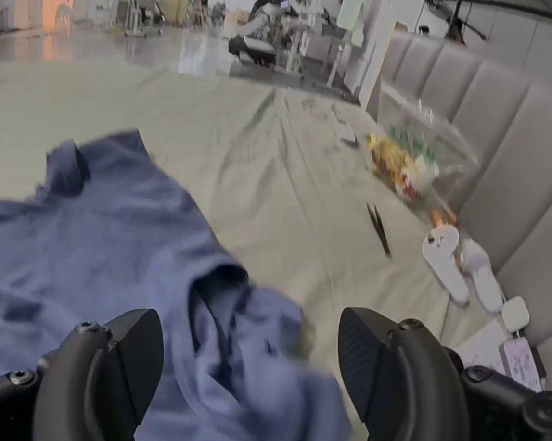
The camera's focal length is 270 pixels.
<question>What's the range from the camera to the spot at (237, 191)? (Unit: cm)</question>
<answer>I'd estimate 40.0 cm.</answer>
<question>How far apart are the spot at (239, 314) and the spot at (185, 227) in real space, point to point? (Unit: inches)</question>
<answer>About 4.8 in, straight-line.</answer>
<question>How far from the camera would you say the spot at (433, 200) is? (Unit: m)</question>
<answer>The spot at (433, 200) sits about 0.456 m away.</answer>
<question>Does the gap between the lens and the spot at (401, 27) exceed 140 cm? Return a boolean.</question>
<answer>False</answer>
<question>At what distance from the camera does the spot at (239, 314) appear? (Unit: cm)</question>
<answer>That's 24.3 cm.</answer>
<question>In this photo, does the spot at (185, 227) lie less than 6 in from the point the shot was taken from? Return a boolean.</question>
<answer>False</answer>
